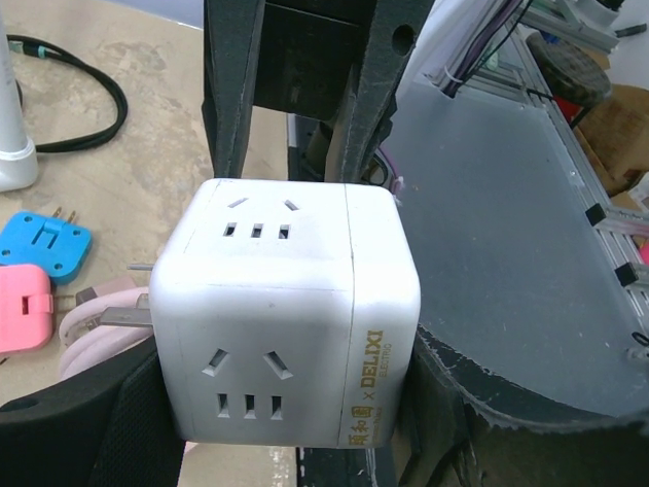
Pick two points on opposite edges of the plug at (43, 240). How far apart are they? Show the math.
Physical size ≈ 6.8 cm
Opposite edges: (4, 226), (85, 255)
Apparent size = √((85 - 4)² + (255 - 226)²) = 86 px
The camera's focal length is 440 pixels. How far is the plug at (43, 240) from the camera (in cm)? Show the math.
Depth = focal length × physical size / apparent size = 440 × 6.8 / 86 = 34.8 cm
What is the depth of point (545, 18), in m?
1.14
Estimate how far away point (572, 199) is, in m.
0.74
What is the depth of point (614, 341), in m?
0.58
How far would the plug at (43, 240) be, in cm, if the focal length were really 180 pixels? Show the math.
Depth = focal length × physical size / apparent size = 180 × 6.8 / 86 = 14.2 cm
